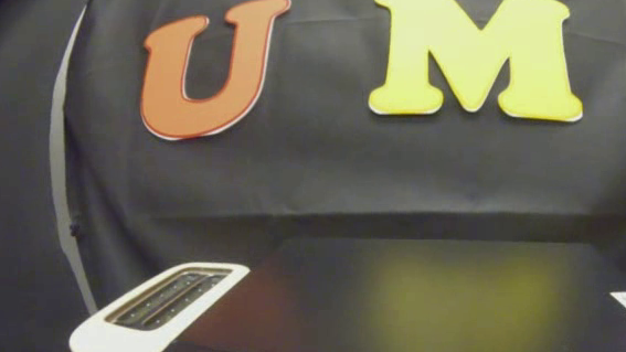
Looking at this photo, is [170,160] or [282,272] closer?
[282,272]

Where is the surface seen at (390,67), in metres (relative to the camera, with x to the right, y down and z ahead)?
(0.108, -0.202, 0.553)

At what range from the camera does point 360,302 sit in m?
0.205

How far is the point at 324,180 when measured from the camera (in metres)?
0.553

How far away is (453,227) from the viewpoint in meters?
0.487

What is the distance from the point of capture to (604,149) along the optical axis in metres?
0.433

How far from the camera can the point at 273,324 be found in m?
0.189

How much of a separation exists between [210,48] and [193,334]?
61.3 cm

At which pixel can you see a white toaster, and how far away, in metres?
(142, 348), 0.218 metres

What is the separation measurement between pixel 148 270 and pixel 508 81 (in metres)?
0.750

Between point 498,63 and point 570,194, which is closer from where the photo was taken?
point 570,194

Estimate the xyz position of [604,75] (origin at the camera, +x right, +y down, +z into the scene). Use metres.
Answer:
(0.455, -0.239, 0.453)

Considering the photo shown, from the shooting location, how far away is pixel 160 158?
64.0 cm

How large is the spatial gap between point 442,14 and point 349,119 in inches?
10.65

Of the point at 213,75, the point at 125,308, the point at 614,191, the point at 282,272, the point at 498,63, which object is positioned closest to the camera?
the point at 282,272

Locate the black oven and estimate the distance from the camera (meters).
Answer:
(435, 315), 0.177 meters

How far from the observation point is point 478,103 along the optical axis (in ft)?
1.661

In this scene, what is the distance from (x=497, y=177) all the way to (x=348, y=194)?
223 millimetres

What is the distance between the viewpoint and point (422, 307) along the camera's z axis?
0.189m
